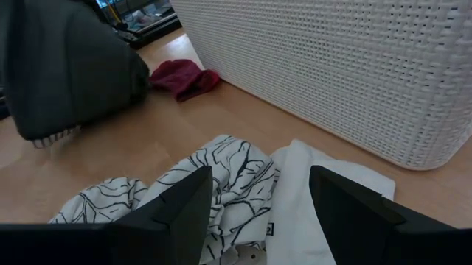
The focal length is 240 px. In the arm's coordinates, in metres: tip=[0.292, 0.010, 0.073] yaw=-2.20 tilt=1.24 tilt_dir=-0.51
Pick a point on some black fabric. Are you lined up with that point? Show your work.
Black fabric: pixel (76, 73)
Going straight down, the gripper lands at: (289, 240)
Gap right in the picture ≈ -0.222 m
Gap up in the picture ≈ 0.205 m
Picture right, in the arm's axes = (cos(yaw), sin(yaw)) = (cos(-2.20), sin(-2.20)) = (-0.589, -0.808)
Picture up, in the arm's axes = (-sin(yaw), cos(yaw)) = (0.808, -0.589)
Move = gap right × picture right + gap up × picture up = -0.222 × (-0.589, -0.808) + 0.205 × (0.808, -0.589) = (0.296, 0.059) m
New position = tip + move = (0.292, 0.010) + (0.296, 0.059) = (0.588, 0.069) m
Distance to move = √(0.296² + 0.059²) = 0.302 m
Lined up (within 0.02 m)? 0.302 ≥ 0.02, so no
